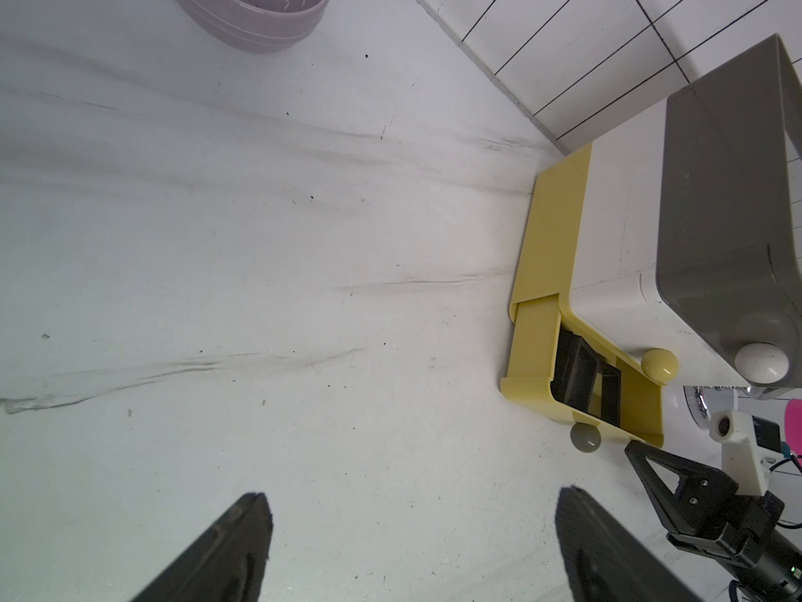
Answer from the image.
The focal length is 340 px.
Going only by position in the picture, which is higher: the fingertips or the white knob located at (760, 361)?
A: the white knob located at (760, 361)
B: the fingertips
A
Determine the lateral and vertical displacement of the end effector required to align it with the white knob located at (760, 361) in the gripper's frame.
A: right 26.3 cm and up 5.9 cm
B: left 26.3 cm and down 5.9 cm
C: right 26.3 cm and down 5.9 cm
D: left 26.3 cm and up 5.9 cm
C
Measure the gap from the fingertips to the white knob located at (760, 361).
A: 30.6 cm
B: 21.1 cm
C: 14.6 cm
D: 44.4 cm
A
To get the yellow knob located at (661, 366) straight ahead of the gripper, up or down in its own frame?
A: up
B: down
B
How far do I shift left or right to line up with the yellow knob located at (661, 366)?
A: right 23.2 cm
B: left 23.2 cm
A
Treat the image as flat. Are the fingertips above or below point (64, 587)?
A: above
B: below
A
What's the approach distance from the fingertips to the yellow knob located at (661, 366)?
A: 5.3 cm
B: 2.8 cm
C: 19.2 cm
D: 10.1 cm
C
